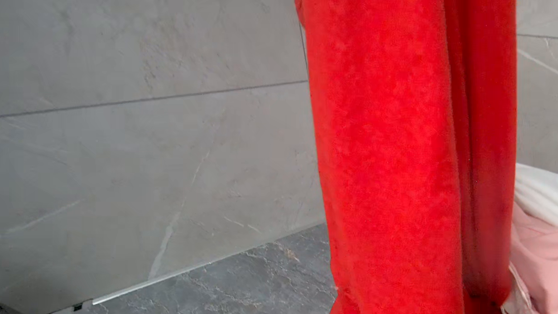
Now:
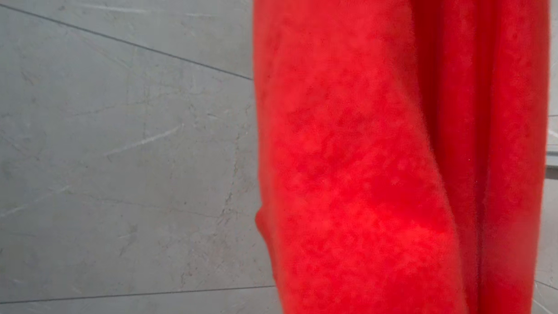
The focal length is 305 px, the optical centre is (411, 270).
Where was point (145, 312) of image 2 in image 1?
[127, 125]
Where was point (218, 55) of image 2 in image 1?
out of view
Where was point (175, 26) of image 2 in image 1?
out of view
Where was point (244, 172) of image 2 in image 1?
out of view
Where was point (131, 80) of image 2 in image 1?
out of view
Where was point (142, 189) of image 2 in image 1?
out of view
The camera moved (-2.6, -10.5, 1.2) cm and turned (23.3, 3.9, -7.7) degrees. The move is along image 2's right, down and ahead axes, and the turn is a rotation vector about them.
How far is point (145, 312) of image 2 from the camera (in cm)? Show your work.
Same point in image 1: (127, 125)
Lens distortion: small, but non-square pixels can throw off triangulation
Depth by eye ~ 38.0 cm
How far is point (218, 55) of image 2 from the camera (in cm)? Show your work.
Same point in image 1: out of view, so can't triangulate
Depth by eye ~ 34.8 cm
